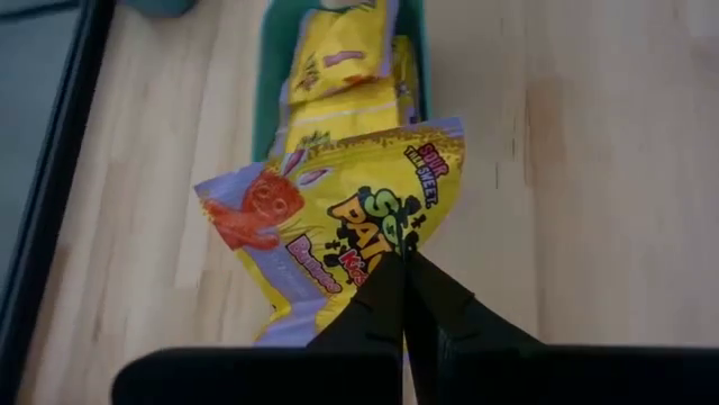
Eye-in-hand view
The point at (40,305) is 0 mm above the table.
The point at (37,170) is 19 mm above the table.
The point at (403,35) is 29 mm above the table.
